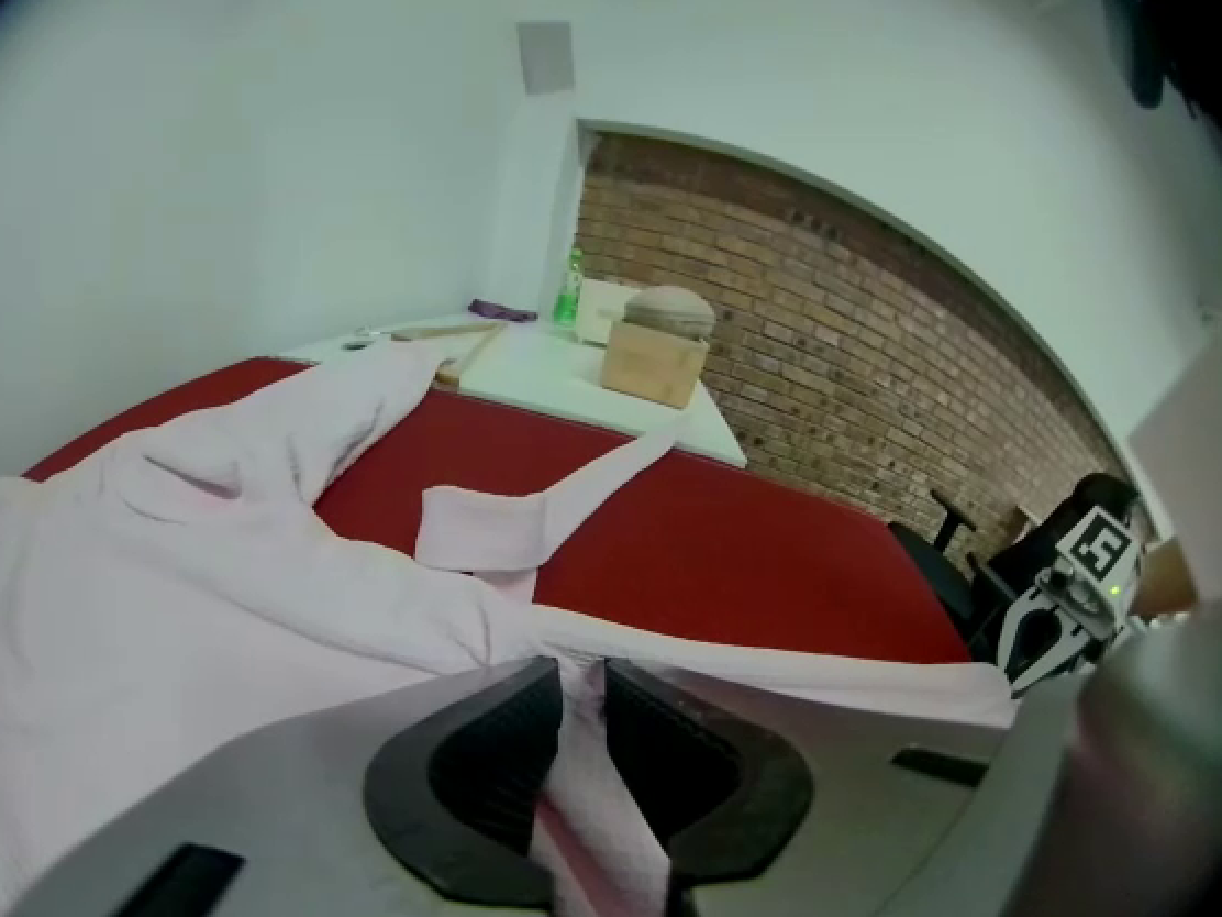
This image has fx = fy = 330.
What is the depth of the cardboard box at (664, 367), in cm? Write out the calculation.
Real size ≈ 10.9 cm
Edges: (607, 353), (696, 376)
Size in pixels = sqrt((696 - 607)^2 + (376 - 353)^2) = 92 px
Depth = focal length * real size / size in pixels = 330 * 10.9 / 92 = 39.1 cm
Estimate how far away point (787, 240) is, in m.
0.822
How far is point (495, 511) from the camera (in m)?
0.121
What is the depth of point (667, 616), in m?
0.141
